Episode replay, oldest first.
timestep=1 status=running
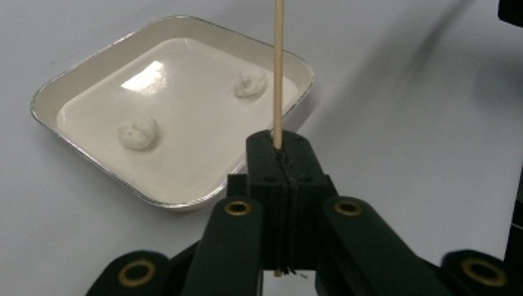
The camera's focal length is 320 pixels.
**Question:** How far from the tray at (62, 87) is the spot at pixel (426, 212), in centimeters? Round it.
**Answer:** 24 cm.

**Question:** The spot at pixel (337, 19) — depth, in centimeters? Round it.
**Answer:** 31 cm.

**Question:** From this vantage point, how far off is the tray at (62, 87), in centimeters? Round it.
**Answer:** 21 cm.

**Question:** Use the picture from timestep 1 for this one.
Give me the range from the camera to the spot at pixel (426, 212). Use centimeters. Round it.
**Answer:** 18 cm.

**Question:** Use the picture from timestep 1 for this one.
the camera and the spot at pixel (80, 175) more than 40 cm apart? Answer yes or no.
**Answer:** No.

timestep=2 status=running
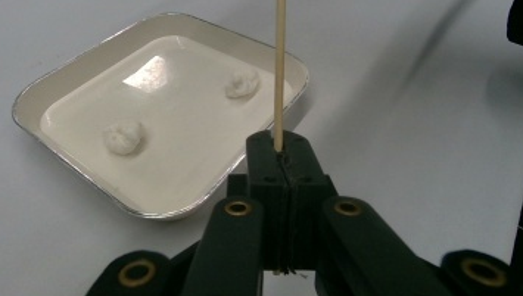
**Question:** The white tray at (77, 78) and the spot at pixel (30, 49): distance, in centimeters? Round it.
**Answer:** 8 cm.

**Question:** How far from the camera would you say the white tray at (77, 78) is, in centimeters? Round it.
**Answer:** 22 cm.

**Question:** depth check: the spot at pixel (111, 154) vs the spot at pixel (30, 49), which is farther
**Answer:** The spot at pixel (30, 49).

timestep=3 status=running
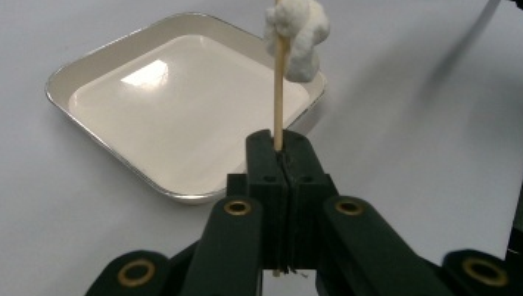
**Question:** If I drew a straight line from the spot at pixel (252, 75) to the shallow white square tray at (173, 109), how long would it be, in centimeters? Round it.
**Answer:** 7 cm.

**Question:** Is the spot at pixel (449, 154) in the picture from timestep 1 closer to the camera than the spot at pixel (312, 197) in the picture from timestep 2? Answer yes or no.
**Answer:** No.

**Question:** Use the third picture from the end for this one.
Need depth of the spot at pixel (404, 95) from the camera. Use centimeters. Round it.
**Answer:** 24 cm.

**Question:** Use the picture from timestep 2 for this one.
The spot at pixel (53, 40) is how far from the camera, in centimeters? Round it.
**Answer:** 26 cm.

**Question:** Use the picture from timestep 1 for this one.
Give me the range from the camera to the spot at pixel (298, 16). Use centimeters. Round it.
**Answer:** 31 cm.

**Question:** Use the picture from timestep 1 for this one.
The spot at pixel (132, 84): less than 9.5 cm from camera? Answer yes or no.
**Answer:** No.

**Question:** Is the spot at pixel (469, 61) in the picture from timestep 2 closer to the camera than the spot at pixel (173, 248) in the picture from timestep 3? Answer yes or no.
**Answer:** No.

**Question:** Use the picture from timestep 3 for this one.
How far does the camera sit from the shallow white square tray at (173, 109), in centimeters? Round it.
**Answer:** 22 cm.

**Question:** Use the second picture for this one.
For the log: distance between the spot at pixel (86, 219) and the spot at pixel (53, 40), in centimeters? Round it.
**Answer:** 19 cm.

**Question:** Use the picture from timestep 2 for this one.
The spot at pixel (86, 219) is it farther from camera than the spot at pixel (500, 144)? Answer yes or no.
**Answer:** No.

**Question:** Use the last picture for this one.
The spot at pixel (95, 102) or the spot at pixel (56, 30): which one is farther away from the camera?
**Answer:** The spot at pixel (56, 30).

